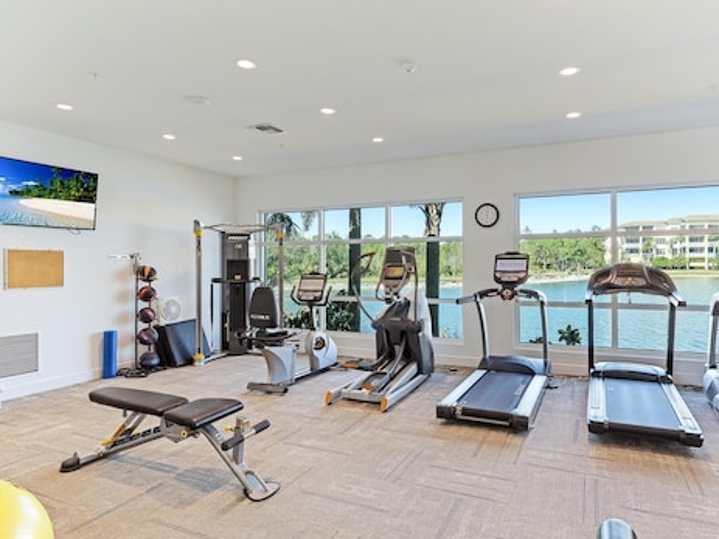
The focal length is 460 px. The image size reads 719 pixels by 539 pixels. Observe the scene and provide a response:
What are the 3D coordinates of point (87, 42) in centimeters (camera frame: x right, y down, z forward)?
(-193, -162, 343)

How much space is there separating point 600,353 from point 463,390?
95.8 inches

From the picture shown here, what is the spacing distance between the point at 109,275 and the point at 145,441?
3.67 meters

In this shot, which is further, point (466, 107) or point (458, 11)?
point (466, 107)

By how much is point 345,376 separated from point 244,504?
129 inches

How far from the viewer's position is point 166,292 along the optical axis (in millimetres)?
7307

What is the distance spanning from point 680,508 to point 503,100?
360 cm

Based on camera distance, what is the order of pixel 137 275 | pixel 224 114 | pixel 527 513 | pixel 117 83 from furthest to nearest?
pixel 137 275
pixel 224 114
pixel 117 83
pixel 527 513

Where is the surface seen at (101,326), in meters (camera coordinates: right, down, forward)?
(-3.39, 0.76, 6.37)

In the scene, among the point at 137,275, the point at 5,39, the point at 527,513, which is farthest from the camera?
the point at 137,275

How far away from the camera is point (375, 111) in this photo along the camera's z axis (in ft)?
15.7

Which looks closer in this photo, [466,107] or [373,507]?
[373,507]

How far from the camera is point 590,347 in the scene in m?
5.23

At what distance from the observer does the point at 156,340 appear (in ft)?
22.2

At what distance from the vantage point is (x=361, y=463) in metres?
3.42

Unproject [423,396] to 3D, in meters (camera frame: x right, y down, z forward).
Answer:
(0.72, 1.41, 5.11)

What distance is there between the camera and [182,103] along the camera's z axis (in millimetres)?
4667

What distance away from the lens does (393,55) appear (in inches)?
138

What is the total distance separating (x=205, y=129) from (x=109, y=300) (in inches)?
108

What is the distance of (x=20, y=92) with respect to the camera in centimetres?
445

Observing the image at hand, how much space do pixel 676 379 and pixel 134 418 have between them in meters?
5.84

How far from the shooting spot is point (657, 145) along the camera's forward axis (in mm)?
5468

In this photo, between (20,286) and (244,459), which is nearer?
(244,459)
